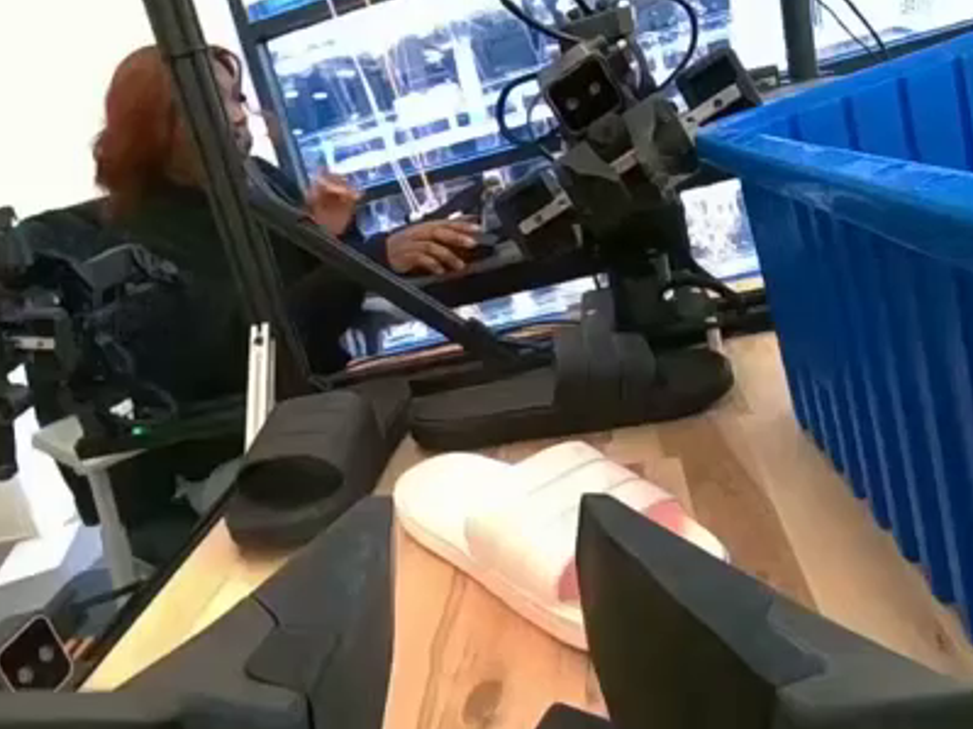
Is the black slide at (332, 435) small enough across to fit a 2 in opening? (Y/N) N
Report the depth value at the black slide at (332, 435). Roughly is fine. I'd estimate 0.61 m.
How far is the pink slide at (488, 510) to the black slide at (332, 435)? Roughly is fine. Just about 0.20 m.
